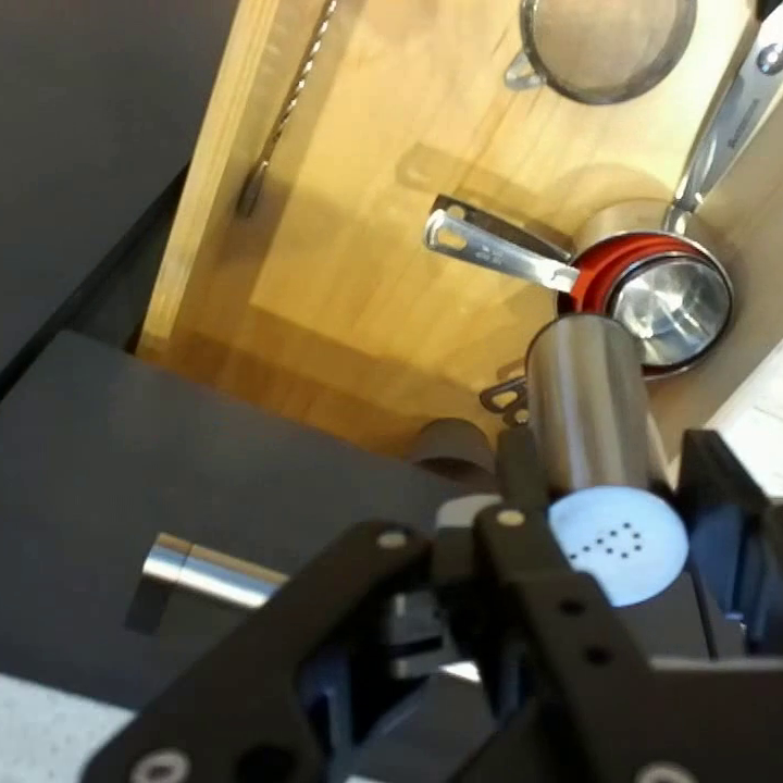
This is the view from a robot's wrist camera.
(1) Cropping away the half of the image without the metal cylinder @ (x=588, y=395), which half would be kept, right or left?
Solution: Right
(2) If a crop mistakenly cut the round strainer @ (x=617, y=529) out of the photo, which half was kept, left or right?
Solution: Left
